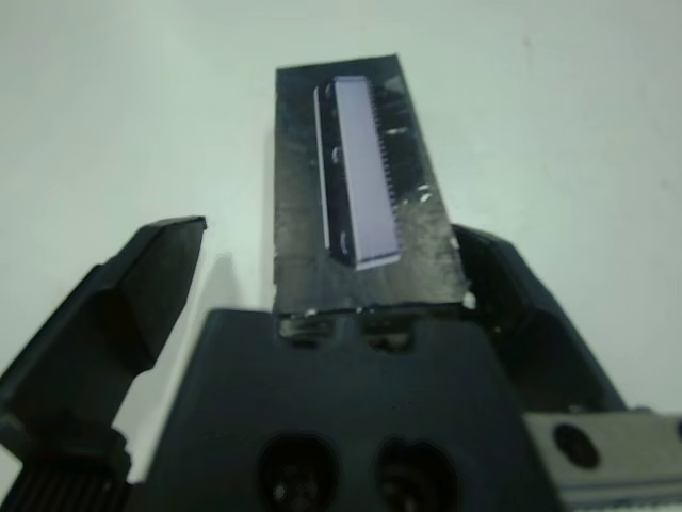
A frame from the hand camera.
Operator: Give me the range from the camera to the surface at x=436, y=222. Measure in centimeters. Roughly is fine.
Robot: About 10 centimeters from the camera.
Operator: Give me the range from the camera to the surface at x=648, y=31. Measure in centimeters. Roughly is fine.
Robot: About 17 centimeters from the camera.
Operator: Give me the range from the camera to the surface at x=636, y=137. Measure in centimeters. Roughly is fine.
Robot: About 15 centimeters from the camera.
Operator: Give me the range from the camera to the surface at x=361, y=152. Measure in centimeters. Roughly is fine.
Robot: About 11 centimeters from the camera.
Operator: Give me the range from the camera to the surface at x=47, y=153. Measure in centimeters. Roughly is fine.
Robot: About 19 centimeters from the camera.
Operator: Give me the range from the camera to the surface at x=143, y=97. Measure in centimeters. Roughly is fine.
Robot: About 21 centimeters from the camera.
